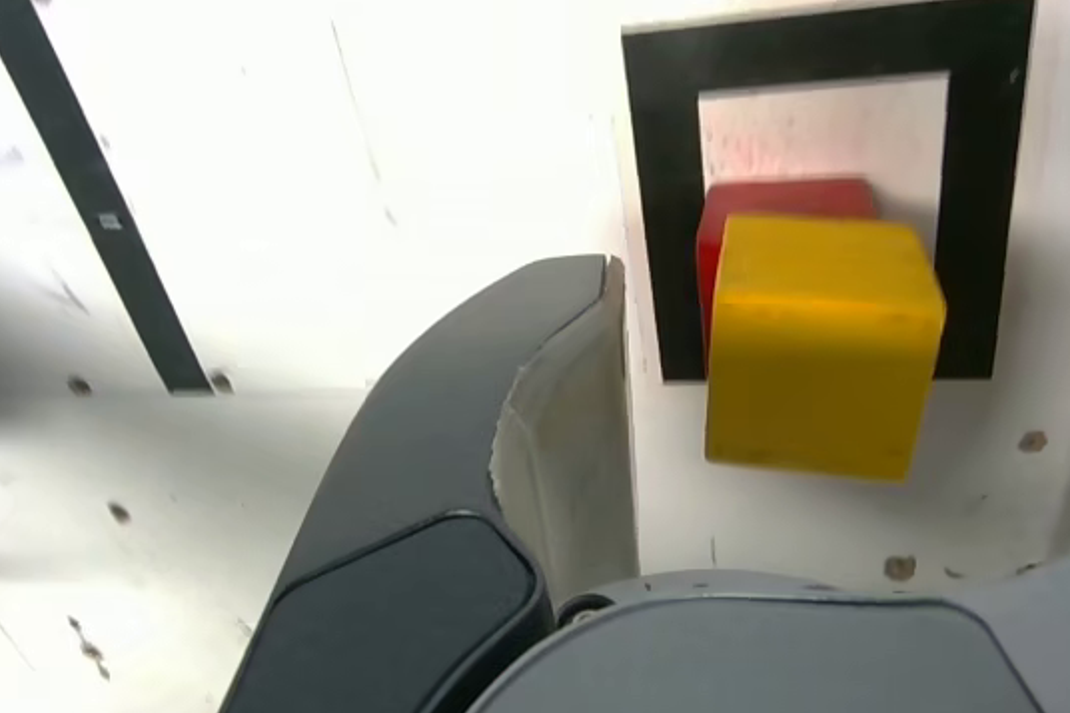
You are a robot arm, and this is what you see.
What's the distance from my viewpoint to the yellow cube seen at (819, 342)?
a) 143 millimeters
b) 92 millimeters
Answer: a)
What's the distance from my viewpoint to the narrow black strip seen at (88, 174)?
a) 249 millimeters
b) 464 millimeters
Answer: a)
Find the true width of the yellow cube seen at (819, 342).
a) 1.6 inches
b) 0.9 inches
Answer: a)
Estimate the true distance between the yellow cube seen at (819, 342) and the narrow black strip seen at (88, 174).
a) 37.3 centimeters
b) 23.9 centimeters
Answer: b)
